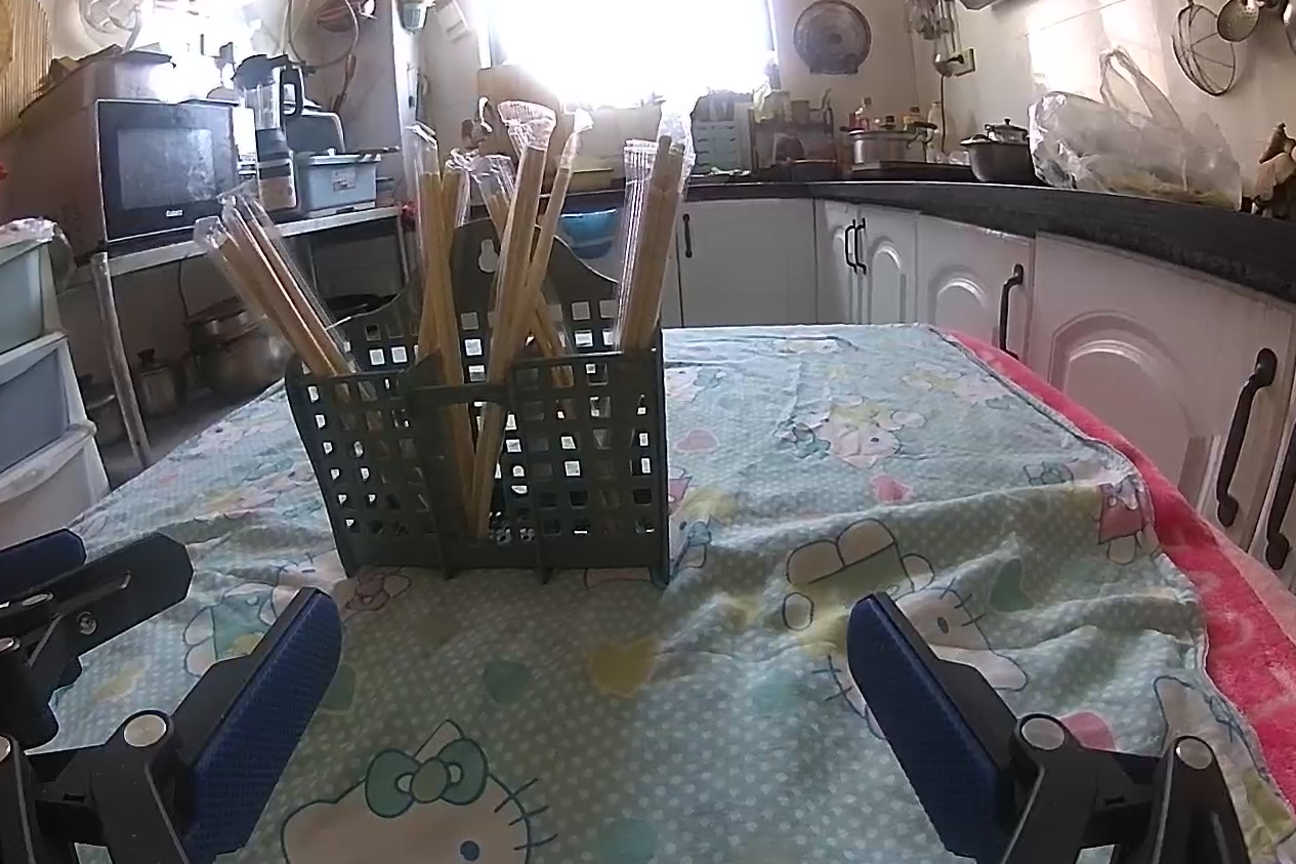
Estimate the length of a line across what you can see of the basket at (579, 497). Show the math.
True size ≈ 17.7 cm
Edge pixels: (475, 568), (481, 220)
Apparent size = √((481 - 475)² + (568 - 220)²) = 348 px
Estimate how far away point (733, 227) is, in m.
1.731
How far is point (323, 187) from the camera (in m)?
1.497
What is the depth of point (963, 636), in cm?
20.9
